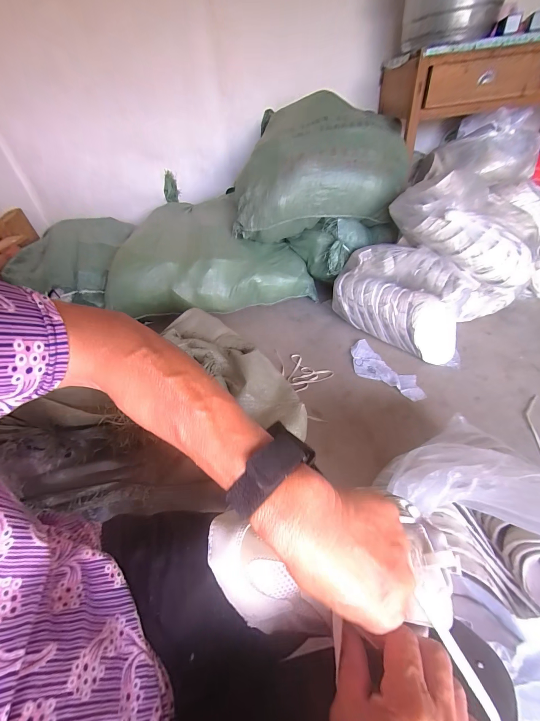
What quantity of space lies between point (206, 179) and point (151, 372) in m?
2.021

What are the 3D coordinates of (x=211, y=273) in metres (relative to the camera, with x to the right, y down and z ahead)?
(-0.238, -0.354, 1.175)

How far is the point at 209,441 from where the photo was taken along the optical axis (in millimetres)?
190

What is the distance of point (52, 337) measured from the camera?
0.181 m

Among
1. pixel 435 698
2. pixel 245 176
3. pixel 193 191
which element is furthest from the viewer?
pixel 193 191

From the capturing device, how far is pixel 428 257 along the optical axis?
92.2cm

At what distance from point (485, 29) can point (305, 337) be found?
1245mm

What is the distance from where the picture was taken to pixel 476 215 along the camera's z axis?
2.826ft

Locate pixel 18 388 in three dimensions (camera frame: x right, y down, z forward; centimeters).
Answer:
(-15.1, 1.7, 17.4)

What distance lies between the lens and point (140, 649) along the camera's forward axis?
21.6 cm

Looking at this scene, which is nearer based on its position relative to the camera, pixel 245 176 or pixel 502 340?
pixel 502 340

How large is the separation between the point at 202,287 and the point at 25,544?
1096mm

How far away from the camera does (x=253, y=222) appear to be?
1203 millimetres

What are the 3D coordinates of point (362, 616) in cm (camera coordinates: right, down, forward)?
(5.6, 15.4, 17.5)

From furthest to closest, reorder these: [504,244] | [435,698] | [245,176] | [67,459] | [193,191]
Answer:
[193,191] > [245,176] > [504,244] > [67,459] > [435,698]

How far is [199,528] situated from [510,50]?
5.671 ft

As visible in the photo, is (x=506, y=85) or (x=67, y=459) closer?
(x=67, y=459)

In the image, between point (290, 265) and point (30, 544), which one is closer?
point (30, 544)

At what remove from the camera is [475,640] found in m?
0.254

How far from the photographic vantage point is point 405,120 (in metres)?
1.297

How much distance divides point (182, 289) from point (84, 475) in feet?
2.548

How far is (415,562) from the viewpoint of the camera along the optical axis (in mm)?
244

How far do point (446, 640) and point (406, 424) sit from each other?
0.632 metres
